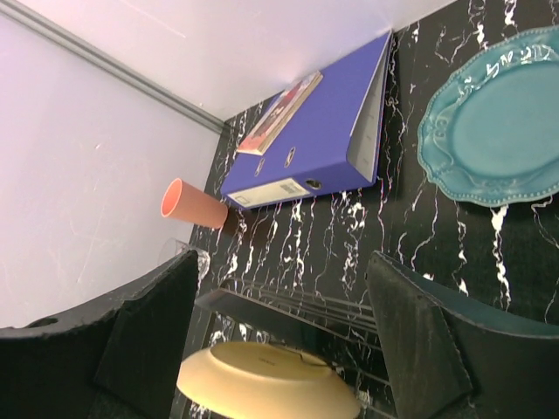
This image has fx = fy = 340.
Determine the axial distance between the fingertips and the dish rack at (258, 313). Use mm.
About 48 millimetres
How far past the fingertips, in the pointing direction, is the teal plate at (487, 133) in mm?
About 234 millimetres
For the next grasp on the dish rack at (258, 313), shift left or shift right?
Left
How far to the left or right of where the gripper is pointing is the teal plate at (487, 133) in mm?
Right 234 millimetres
